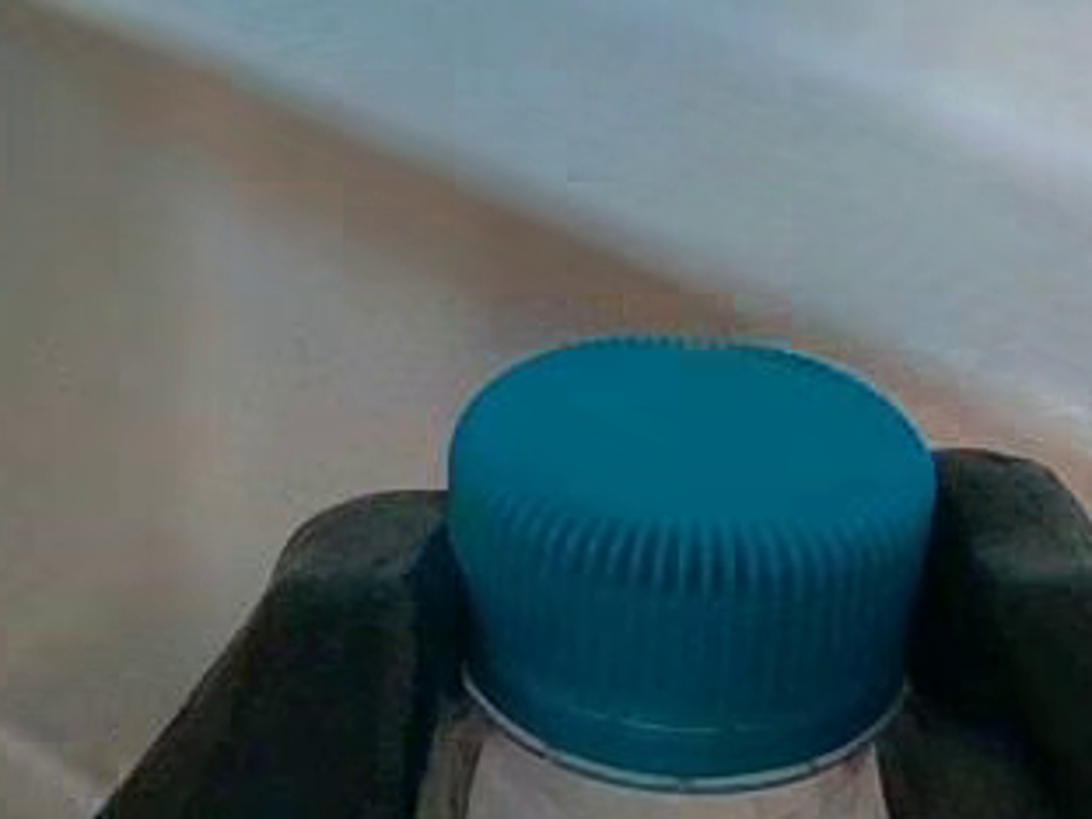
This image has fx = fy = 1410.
How much is the width of the bottle cap at pixel 684,540? 3 centimetres
Give me the range from the camera to the bottle cap at pixel 684,540. 8 centimetres
